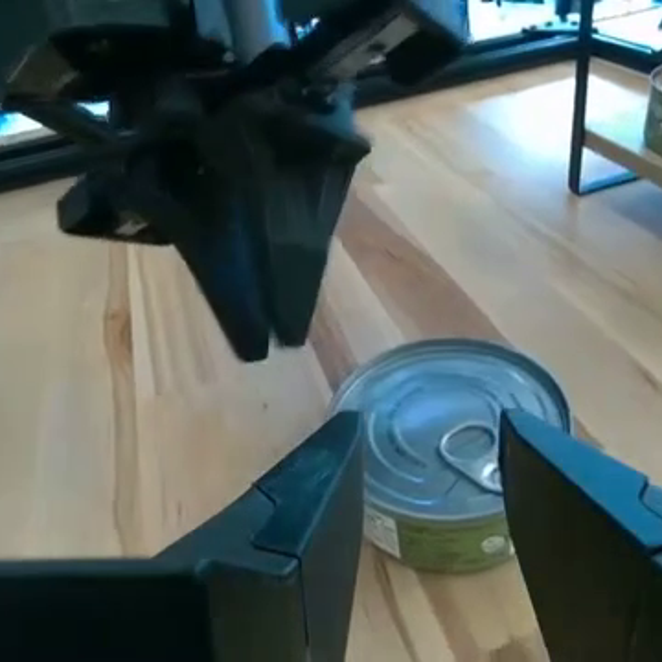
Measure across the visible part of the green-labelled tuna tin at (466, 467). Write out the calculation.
Physical span ≈ 8.5 cm
Opposite edges: (432, 341), (492, 565)
Apparent span = √((492 − 432)² + (565 − 341)²) = 232 px
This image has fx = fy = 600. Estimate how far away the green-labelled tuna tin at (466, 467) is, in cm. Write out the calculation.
Depth = focal length × physical span ÷ apparent span = 600 × 8.5 ÷ 232 = 22.0 cm
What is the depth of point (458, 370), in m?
0.226
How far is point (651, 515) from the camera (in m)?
0.067
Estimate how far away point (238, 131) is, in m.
0.183
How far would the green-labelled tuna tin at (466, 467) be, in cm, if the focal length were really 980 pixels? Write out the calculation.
Depth = focal length × physical span ÷ apparent span = 980 × 8.5 ÷ 232 = 35.9 cm
